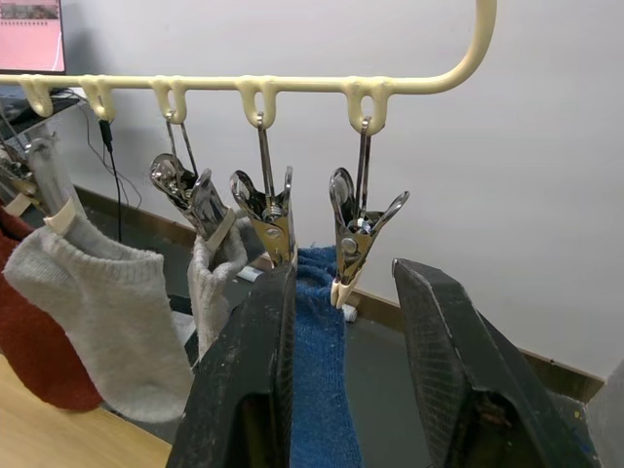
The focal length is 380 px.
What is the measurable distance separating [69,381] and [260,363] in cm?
31.6

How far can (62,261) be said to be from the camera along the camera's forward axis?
209mm

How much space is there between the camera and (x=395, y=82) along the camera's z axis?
4.78 inches

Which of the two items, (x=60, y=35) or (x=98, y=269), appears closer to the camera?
(x=98, y=269)

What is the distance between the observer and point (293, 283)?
91 mm

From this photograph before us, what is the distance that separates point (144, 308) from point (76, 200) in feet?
0.250

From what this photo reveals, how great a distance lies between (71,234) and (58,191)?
0.025 metres

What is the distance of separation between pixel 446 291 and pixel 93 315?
0.236 metres

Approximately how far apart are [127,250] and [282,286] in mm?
182

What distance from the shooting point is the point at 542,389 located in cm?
6.0

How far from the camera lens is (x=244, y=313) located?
0.242 ft

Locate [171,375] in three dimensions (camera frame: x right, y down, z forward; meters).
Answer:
(-0.108, 0.109, 0.289)

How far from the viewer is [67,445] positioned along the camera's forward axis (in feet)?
0.953

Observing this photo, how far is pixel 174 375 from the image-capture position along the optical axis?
0.289 meters

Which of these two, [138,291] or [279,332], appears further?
[138,291]

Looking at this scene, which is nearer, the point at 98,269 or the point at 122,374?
the point at 98,269

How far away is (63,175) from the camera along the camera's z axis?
0.668 feet

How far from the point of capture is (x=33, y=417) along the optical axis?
12.18 inches

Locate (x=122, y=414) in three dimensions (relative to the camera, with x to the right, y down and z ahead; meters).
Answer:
(-0.160, 0.153, 0.316)

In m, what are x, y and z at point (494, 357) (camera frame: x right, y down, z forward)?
(0.030, 0.021, 0.063)

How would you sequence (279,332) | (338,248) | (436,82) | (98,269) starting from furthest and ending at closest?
1. (98,269)
2. (338,248)
3. (436,82)
4. (279,332)

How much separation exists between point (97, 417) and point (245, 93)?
31.2 centimetres

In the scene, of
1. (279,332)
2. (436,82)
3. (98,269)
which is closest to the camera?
(279,332)
